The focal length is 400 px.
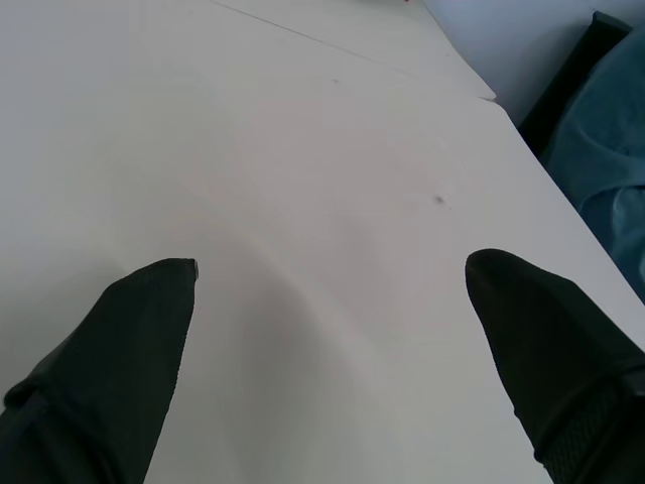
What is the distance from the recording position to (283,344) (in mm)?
135

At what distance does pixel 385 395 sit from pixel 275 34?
27.1cm

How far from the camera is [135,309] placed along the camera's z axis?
0.069 m

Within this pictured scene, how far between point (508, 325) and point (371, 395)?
67 millimetres

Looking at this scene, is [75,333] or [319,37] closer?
[75,333]

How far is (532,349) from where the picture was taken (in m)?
0.073

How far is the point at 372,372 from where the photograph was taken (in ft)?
0.461

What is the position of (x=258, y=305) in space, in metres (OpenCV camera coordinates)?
(-0.021, 0.022, 0.141)

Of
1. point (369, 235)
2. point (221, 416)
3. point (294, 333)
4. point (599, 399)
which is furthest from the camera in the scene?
point (369, 235)

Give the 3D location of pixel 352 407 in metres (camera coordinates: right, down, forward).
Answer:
(0.011, 0.054, 0.130)

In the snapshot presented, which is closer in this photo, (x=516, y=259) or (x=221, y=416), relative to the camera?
(x=516, y=259)

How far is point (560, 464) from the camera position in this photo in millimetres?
66

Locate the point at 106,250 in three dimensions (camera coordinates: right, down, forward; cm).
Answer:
(-6.7, 0.3, 12.6)

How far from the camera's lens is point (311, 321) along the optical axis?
145 mm

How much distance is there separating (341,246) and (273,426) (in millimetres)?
82

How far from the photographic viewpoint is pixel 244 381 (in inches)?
4.71

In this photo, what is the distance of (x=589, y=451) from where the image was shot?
0.062 m

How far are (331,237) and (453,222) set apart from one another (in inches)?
3.28

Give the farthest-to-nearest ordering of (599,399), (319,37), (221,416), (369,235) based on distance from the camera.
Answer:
(319,37)
(369,235)
(221,416)
(599,399)

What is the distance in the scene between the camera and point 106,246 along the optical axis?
0.417ft

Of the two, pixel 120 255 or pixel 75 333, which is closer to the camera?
pixel 75 333

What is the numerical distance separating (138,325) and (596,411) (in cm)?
7.5

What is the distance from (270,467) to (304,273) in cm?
7.1
